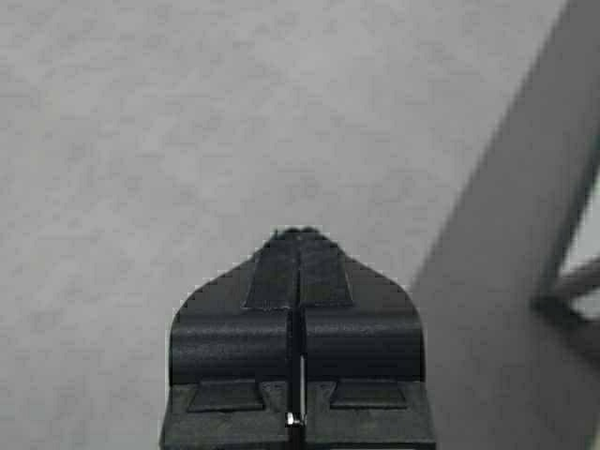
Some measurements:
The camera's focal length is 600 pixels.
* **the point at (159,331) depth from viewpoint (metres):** 0.987
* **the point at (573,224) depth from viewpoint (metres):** 1.247
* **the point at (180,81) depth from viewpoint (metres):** 1.200
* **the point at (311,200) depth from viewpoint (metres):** 1.156
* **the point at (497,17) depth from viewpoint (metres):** 1.526
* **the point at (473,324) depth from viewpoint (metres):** 1.133
